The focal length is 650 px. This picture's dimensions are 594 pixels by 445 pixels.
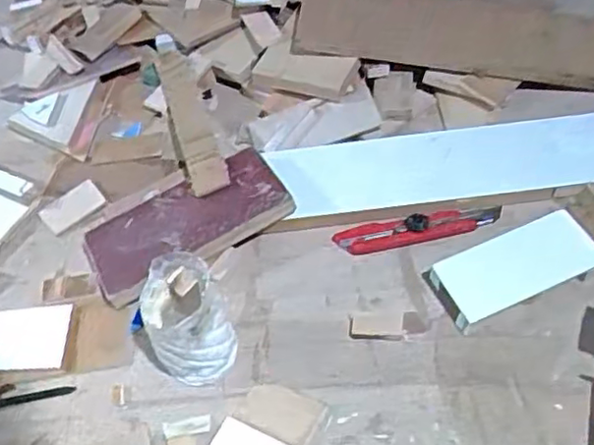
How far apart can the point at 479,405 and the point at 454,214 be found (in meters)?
0.19

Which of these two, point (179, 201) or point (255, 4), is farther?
point (255, 4)

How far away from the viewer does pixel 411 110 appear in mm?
719

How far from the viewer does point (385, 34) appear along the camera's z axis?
0.74m

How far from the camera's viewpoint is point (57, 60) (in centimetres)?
82.7

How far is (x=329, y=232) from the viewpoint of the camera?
0.64 meters

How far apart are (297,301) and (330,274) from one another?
0.04 m

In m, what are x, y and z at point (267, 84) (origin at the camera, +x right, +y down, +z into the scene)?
(-0.034, -0.162, 0.757)

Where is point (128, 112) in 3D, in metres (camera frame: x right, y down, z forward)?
(-0.205, -0.134, 0.789)

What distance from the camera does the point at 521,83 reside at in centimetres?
73.4

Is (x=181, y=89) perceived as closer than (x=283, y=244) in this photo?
No

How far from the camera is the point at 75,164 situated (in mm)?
738

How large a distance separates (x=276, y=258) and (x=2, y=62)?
1.713ft

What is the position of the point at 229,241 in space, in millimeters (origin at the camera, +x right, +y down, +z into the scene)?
(-64, 18, 617)

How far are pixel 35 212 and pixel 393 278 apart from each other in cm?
38.6

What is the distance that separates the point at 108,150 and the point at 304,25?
26.8 cm

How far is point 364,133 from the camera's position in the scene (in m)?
0.71

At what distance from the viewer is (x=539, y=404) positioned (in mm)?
516

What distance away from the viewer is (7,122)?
0.79 m

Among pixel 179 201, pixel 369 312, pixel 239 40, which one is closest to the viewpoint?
pixel 369 312

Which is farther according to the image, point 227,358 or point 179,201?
point 179,201

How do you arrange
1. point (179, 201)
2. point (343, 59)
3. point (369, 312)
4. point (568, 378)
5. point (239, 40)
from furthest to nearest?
point (239, 40) → point (343, 59) → point (179, 201) → point (369, 312) → point (568, 378)

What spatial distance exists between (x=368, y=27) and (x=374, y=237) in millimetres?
261
